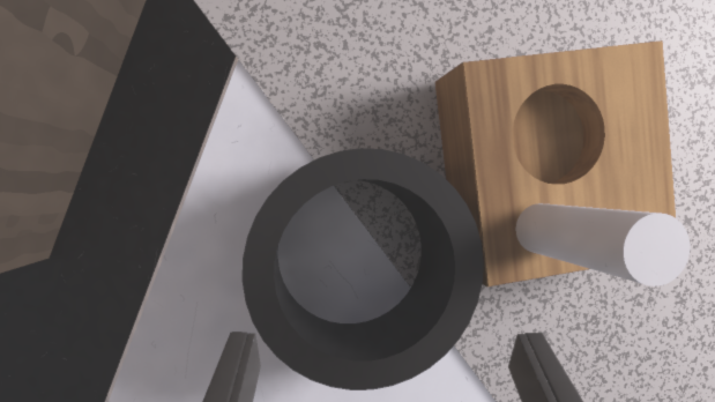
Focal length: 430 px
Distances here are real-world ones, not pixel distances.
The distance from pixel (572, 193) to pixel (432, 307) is 84 millimeters.
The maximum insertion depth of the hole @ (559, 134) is 15 millimeters.
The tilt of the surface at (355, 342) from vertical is 0 degrees.
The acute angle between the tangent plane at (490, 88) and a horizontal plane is 0 degrees.
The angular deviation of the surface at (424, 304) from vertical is 0 degrees.
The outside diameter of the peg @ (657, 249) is 23 millimeters.
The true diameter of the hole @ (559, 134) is 46 millimeters.
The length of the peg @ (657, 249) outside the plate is 64 millimeters.
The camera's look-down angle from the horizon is 81 degrees.
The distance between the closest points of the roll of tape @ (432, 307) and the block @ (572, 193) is 6 millimeters.
